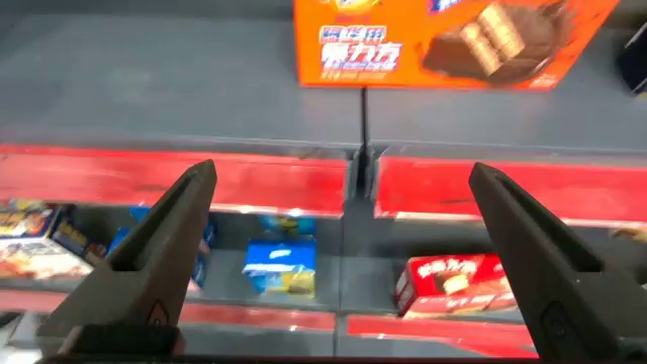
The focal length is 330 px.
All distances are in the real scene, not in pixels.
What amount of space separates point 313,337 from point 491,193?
1.788 ft

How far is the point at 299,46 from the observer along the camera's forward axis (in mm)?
212

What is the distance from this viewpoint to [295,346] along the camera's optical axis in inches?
22.56

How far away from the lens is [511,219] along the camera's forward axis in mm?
98

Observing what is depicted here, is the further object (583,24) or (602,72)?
(602,72)

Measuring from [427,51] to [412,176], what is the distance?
0.08m

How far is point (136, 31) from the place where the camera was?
281mm

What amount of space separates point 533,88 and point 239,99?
207mm

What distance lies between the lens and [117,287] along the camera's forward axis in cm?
7.1

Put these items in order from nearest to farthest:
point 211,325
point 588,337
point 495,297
point 588,337 → point 495,297 → point 211,325

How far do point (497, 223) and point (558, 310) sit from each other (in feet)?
0.11

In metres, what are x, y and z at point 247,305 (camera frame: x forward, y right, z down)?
(0.557, -0.127, 0.213)

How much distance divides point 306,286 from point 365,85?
0.37 metres

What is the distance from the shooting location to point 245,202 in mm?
227

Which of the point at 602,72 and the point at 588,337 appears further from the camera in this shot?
the point at 602,72

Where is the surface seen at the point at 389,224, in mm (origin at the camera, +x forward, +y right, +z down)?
(614, 126, 83)

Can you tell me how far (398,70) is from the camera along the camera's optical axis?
0.22 m

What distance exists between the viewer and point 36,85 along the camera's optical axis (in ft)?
0.80

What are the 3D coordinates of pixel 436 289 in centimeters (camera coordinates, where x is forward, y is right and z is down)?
(45.9, 16.1, 15.3)

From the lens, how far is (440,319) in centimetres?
53.4

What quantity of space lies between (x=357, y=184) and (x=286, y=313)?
409 mm

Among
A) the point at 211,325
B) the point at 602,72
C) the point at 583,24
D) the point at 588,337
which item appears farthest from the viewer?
the point at 211,325

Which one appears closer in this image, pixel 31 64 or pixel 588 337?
pixel 588 337
